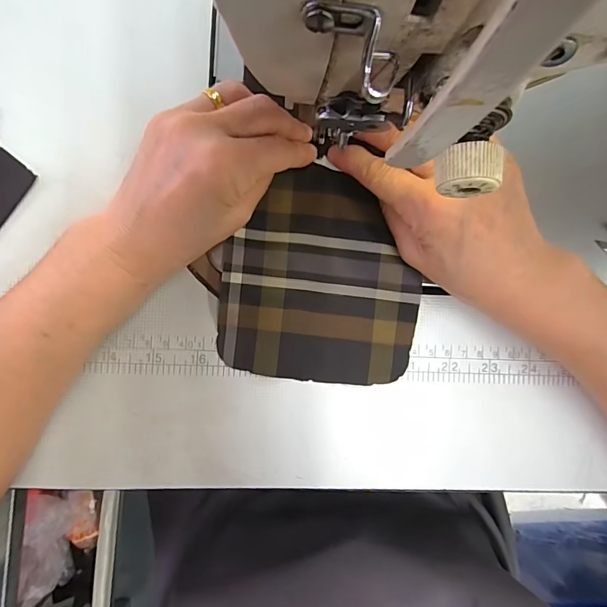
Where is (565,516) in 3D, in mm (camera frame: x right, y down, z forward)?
(332, 270, 521)

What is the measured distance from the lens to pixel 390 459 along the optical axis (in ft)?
0.80

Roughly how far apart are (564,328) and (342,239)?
12.8cm

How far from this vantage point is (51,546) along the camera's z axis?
2.509 feet

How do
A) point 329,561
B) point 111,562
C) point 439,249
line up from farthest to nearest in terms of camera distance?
point 111,562
point 329,561
point 439,249

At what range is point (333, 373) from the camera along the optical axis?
0.809ft

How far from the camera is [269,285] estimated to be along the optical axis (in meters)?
0.24

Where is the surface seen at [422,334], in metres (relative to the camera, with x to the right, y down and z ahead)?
(0.073, 0.019, 0.250)

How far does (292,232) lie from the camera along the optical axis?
245mm

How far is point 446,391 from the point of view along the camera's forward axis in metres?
0.25

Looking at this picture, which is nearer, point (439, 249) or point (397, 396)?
point (439, 249)

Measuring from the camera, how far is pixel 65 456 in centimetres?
23.0

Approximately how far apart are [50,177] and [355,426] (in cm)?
23.0

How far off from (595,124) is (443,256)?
154 millimetres

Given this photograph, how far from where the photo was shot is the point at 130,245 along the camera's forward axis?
19.8 cm

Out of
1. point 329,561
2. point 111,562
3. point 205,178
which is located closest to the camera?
point 205,178

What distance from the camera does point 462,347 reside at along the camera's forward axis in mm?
252

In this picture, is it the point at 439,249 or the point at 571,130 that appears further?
the point at 571,130

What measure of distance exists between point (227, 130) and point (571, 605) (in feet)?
2.24

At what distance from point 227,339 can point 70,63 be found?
0.606 feet

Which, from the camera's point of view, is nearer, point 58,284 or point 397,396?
point 58,284

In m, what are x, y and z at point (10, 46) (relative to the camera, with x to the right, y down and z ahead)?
(-0.169, -0.148, 0.236)

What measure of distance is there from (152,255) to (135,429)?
10.3 cm
